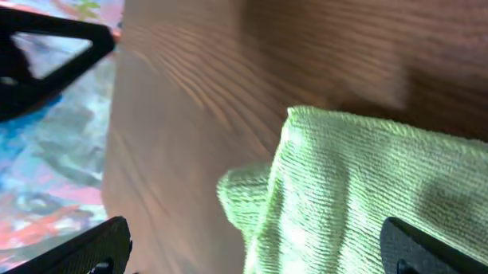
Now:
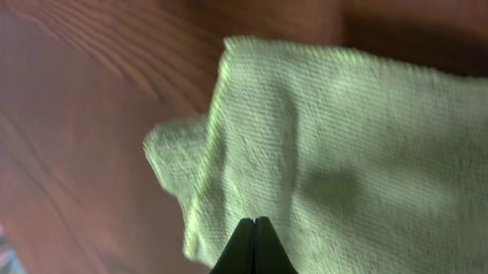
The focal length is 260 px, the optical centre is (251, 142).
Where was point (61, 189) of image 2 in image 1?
[152, 197]
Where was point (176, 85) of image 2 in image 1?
[248, 122]
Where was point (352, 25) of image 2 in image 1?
[417, 80]
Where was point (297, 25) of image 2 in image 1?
[360, 77]
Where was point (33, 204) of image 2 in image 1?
[131, 205]
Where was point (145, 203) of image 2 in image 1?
[216, 221]
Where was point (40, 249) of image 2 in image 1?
[133, 244]
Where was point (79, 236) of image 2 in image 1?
[162, 239]
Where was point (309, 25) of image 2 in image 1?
[373, 78]
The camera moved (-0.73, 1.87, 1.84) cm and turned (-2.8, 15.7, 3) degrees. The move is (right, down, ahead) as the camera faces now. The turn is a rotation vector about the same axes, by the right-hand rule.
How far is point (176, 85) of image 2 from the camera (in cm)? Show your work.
Match in image 1: (248, 122)
Lens distortion: small
Without the rotation = (248, 122) rotated by (2.8, -15.7, -3) degrees = (173, 110)
Shift in y = 110 − 85 = 25 px
Pixels from centre = 110 − 142 = -32 px
Depth = (focal length × move down − pixels from centre × move ahead) ÷ shift = (260 × 1.87 − (-32) × 1.84) ÷ 25 = (486.2 − (-58.88)) ÷ 25 = 545.08 ÷ 25 = 21.8 cm
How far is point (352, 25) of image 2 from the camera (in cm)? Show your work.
Match in image 1: (417, 80)
Lens distortion: small
Without the rotation = (417, 80) rotated by (2.8, -15.7, -3) degrees = (328, 69)
Shift in y = 69 − 25 = 44 px
Pixels from centre = 69 − 142 = -73 px
Depth = (focal length × move down − pixels from centre × move ahead) ÷ shift = (260 × 1.87 − (-73) × 1.84) ÷ 44 = (486.2 − (-134.32)) ÷ 44 = 620.52 ÷ 44 = 14.1 cm
